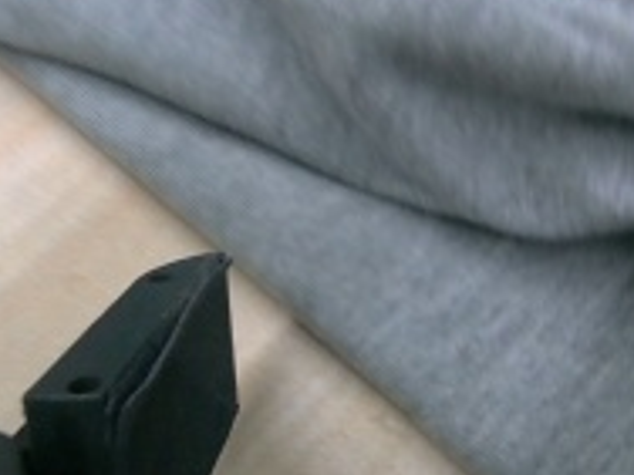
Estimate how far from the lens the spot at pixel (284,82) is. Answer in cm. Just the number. 11.0
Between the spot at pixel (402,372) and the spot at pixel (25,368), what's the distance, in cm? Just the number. 6.2
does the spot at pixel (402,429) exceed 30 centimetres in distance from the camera No
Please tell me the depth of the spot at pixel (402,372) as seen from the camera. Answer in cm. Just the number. 10.1
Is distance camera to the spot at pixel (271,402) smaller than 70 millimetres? No
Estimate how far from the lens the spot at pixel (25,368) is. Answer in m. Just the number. 0.124
